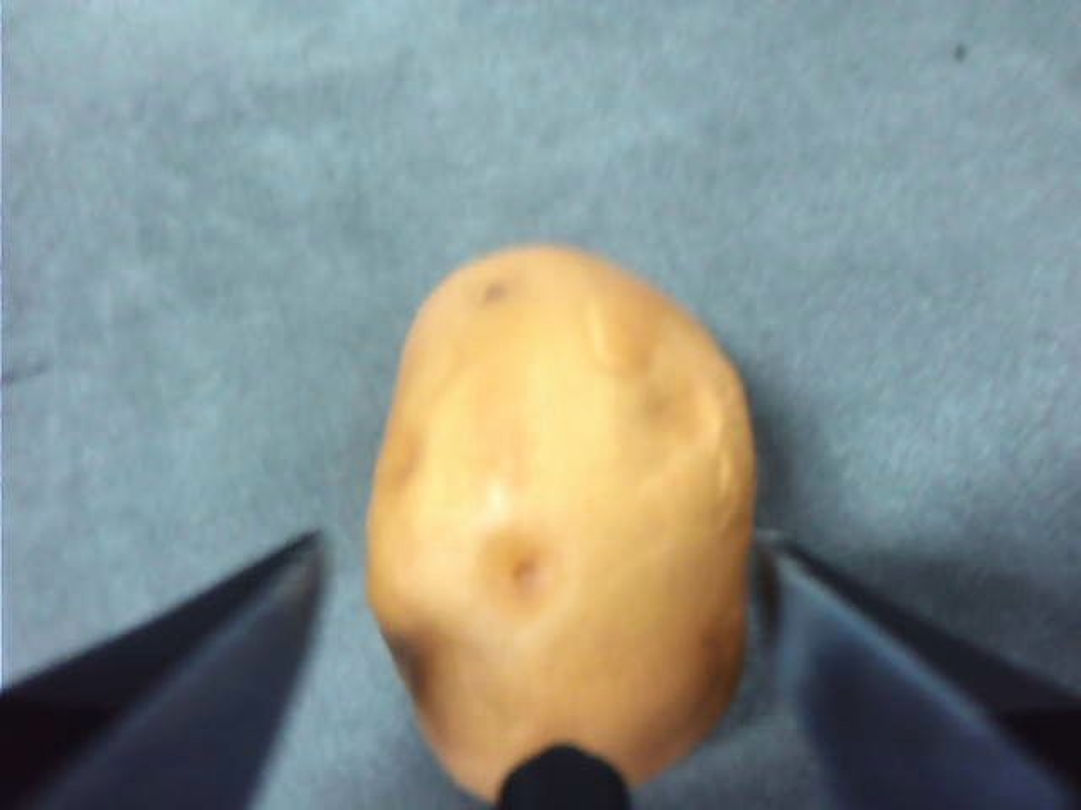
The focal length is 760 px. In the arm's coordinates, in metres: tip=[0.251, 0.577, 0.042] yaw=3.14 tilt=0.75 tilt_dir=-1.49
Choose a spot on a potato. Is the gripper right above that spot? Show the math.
Potato: at (566, 508)
Going straight down, the gripper lands at: (553, 549)
Gap right in the picture ≈ 0.004 m
Gap up in the picture ≈ -0.003 m
Picture right, in the arm's axes = (cos(yaw), sin(yaw)) = (cos(3.14), sin(3.14)) = (-1.000, 0.002)
Picture up, in the arm's axes = (-sin(yaw), cos(yaw)) = (-0.002, -1.000)
Move = gap right × picture right + gap up × picture up = 0.004 × (-1.000, 0.002) + (-0.003) × (-0.002, -1.000) = (-0.004, 0.003) m
Goal = tip + move = (0.251, 0.577) + (-0.004, 0.003) = (0.247, 0.580) m
Distance to move = √((-0.004)² + 0.003²) = 0.005 m
Lined up (within 0.02 m)? 0.005 < 0.02, so yes
